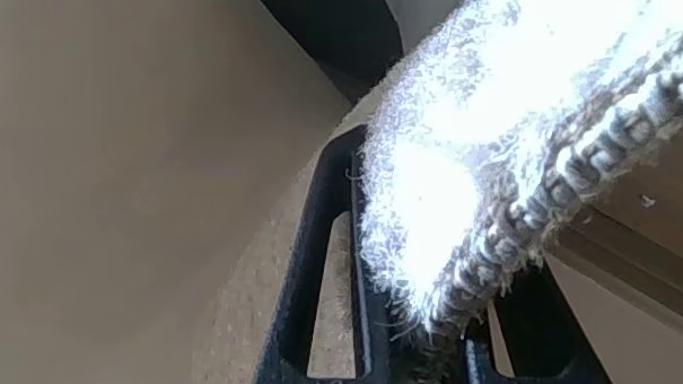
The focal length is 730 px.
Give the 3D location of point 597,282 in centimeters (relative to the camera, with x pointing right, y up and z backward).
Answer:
(28.0, -9.9, -78.9)

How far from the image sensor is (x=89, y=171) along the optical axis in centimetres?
33.5

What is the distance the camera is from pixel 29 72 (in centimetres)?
29.0

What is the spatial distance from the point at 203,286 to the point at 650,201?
438 mm

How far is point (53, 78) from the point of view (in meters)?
0.299

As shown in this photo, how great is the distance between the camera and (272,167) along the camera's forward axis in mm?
427

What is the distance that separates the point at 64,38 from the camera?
11.56 inches

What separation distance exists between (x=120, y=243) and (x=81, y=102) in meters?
0.085

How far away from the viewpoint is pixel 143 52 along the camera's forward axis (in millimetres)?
324

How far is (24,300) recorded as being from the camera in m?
0.344

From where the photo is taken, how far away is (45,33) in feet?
0.942

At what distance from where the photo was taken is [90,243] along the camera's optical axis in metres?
0.356

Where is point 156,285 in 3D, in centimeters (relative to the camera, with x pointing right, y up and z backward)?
(-10.2, -5.1, -40.3)

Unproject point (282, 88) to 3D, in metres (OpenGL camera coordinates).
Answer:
(-0.032, 0.057, -0.402)
